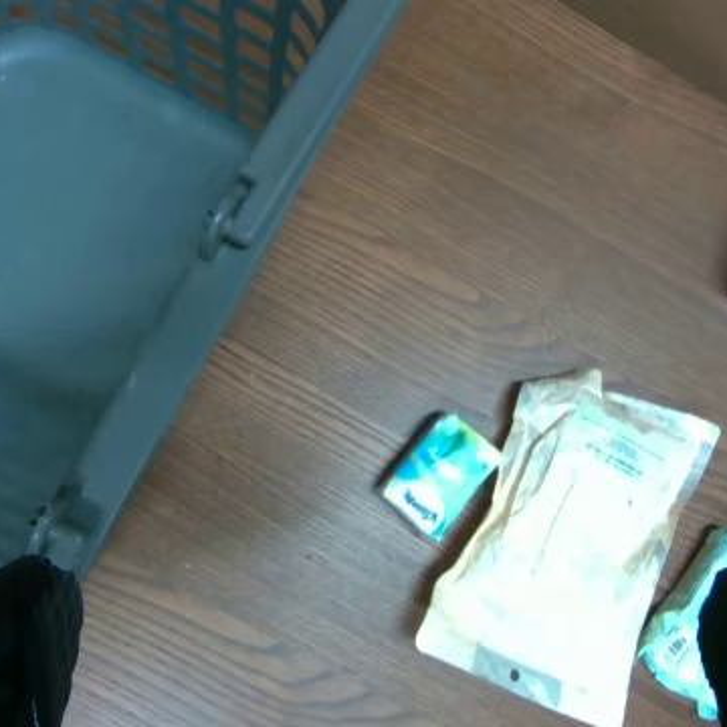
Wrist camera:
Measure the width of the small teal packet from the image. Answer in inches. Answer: Maybe 2.0 inches.
